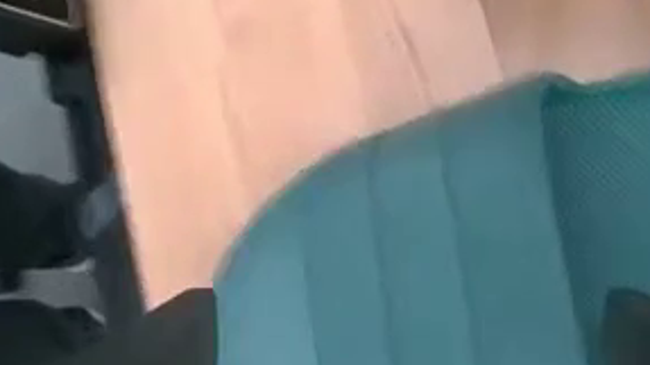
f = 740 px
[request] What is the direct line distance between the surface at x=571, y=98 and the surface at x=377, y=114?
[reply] 2.9 inches
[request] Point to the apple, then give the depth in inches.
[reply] no apple in view
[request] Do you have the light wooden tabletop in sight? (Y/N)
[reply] Y
